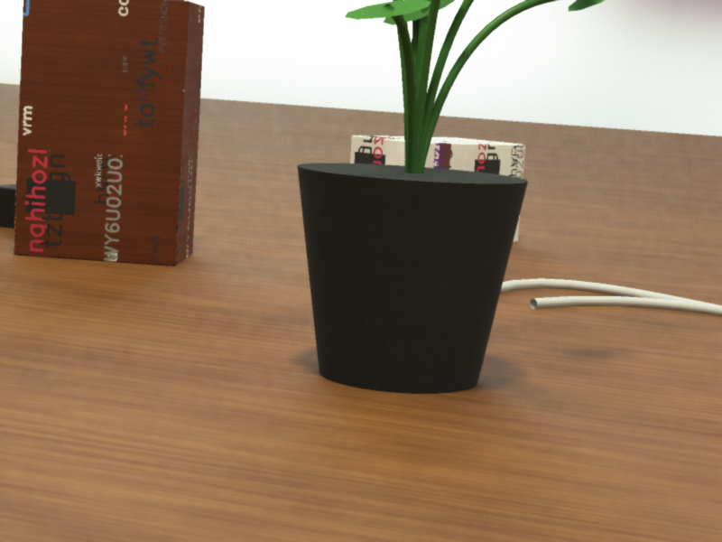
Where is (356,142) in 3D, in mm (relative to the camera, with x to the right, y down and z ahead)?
(-3, -98, 1163)

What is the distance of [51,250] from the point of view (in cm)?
94.0

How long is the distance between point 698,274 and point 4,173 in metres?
0.781

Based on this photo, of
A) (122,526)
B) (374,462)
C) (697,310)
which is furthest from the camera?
(697,310)

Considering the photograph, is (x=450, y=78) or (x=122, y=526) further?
(x=450, y=78)

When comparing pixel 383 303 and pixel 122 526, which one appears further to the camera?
pixel 383 303

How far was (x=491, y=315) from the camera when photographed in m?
0.622

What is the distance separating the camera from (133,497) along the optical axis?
43.7 centimetres

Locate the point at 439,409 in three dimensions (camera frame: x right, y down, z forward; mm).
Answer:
(30, 53, 580)

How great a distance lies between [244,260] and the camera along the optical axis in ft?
3.247

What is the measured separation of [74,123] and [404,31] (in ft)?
1.273

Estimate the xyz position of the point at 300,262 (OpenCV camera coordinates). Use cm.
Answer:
(-4.0, -0.6, 99.9)

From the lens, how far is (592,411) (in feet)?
1.953

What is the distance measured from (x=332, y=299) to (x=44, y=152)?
381mm

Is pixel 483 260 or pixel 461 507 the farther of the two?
pixel 483 260

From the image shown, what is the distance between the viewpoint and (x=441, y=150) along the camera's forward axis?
1.135m

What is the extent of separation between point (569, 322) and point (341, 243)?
0.251 metres

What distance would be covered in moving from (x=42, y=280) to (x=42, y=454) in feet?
1.244

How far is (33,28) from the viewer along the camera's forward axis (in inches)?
36.37

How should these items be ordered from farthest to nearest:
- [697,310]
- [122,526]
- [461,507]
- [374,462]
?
[697,310]
[374,462]
[461,507]
[122,526]

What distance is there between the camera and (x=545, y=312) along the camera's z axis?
0.850 metres

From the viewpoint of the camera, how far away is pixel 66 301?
779 mm

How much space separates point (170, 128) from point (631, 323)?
304 millimetres
